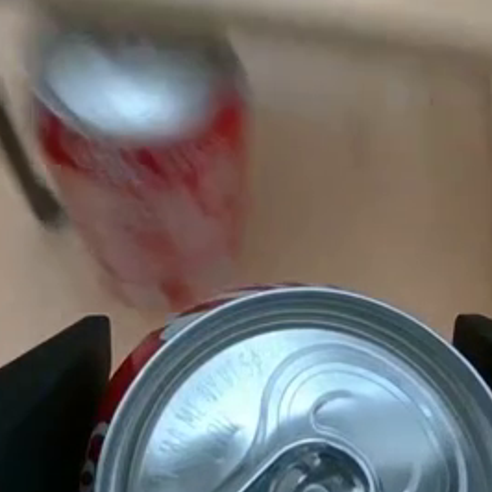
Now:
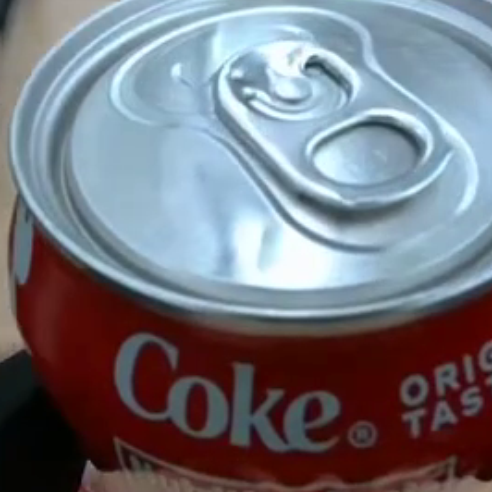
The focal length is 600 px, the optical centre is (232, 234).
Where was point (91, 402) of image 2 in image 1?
on the gripper
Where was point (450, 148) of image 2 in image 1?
out of view
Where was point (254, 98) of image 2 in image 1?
out of view
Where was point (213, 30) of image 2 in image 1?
out of view
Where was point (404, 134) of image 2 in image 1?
out of view
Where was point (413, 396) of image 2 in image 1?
out of view
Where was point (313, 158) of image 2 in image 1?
out of view
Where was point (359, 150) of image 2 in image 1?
out of view
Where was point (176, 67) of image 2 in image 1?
out of view
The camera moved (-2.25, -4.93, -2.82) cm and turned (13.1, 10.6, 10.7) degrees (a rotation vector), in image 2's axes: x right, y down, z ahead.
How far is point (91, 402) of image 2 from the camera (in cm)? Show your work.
In image 1: it moves with the camera, so can't triangulate
Estimated depth ≈ 6.7 cm
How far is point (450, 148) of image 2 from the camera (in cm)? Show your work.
In image 1: out of view, so can't triangulate
Estimated depth ≈ 6.7 cm
